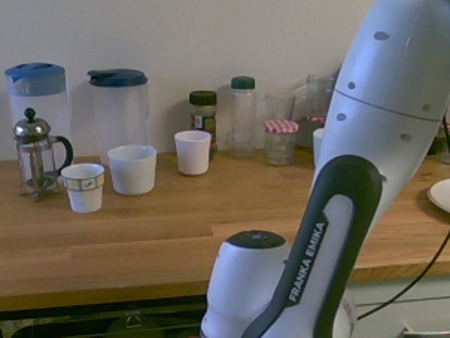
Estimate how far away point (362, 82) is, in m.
0.58
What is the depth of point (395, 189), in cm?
57.4
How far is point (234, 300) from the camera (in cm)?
68.3
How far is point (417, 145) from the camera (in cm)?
58.4
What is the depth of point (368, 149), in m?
0.57
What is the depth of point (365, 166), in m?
0.56
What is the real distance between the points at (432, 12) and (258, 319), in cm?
36.9
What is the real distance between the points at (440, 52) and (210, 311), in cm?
37.4
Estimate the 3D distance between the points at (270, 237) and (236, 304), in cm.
8.8
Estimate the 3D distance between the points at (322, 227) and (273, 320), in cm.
11.0
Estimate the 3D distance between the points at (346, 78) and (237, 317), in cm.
29.0
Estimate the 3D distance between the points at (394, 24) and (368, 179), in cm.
14.6
